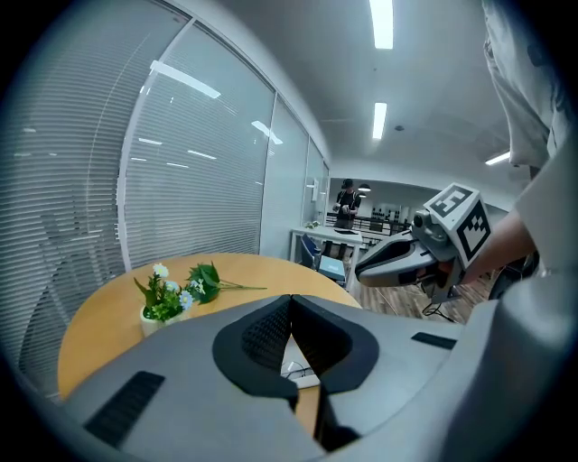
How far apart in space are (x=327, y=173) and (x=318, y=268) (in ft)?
10.79

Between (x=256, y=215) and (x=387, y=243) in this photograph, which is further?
(x=256, y=215)

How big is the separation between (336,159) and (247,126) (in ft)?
12.05

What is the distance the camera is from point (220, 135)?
2.681 feet

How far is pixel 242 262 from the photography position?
758mm

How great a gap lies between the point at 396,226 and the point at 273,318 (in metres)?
5.36

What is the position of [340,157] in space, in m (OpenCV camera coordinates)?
(1.643, -2.301, 3.809)

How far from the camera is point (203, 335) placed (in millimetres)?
48

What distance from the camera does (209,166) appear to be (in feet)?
2.65

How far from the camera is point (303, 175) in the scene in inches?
88.40

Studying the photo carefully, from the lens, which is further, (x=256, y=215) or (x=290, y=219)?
(x=290, y=219)

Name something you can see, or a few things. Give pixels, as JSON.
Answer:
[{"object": "case", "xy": [297, 372]}]

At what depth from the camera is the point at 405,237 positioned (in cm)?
18.3

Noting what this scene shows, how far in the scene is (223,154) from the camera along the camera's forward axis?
0.88 metres

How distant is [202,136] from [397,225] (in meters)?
5.40

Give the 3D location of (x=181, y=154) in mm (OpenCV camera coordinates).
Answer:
(-633, -447, 613)

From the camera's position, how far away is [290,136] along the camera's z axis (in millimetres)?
1670

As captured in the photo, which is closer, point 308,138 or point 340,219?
point 308,138
